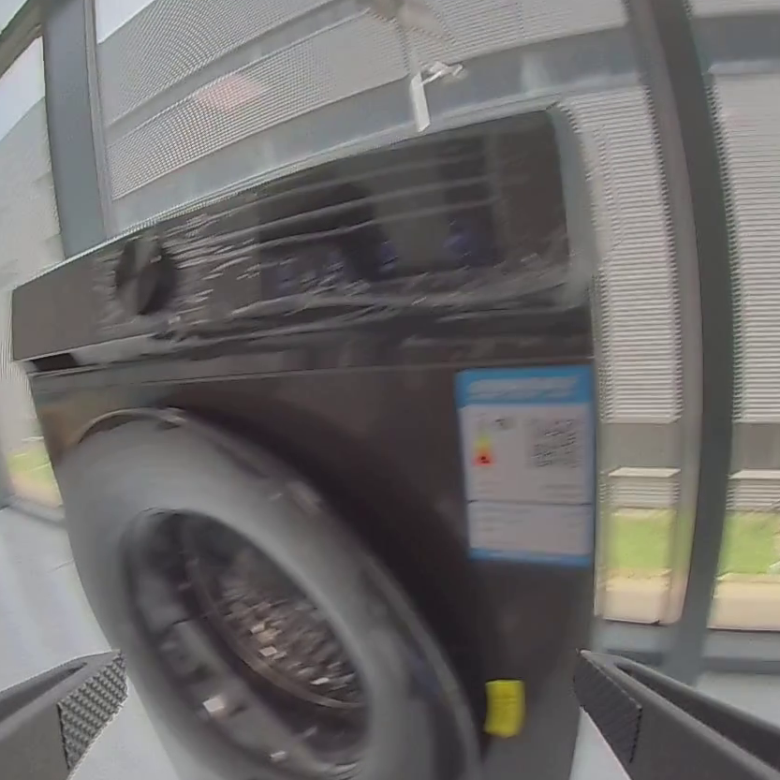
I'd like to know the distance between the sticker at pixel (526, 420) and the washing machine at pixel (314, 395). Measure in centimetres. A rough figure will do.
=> approx 12 centimetres
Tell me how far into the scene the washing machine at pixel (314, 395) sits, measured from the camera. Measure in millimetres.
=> 294 millimetres from the camera.
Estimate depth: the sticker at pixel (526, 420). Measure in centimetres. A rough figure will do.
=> About 23 centimetres from the camera.
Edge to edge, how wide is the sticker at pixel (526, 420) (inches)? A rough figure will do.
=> roughly 3 inches
